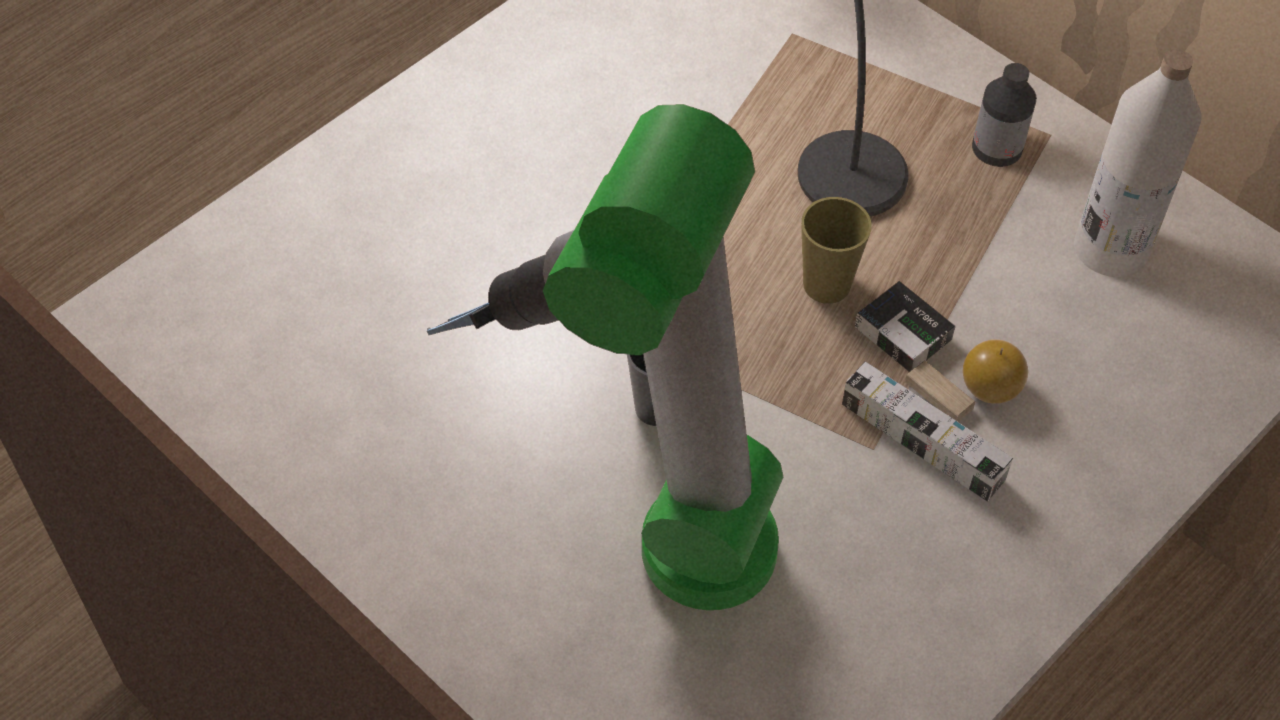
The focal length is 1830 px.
Q1. Compute the depth of pixel (959,82) in camera coordinates. Report lengths in meters. Leave out the unit.
A1. 2.31

Q2. Distance from the block at (940,391) to the box at (926,431) (meters)? Leave out the unit.
A2. 0.08

Q3. Compare pixel (154,436) with the box at (926,431): which one is closer to the camera?
A3. pixel (154,436)

Q4. How far is the bottle at (1005,117) away from pixel (237,698) (meters)? Leave out the unit.
A4. 1.11

Q5. What distance is the block at (940,391) from the camera at (meters)? Leave out the unit.
A5. 2.01

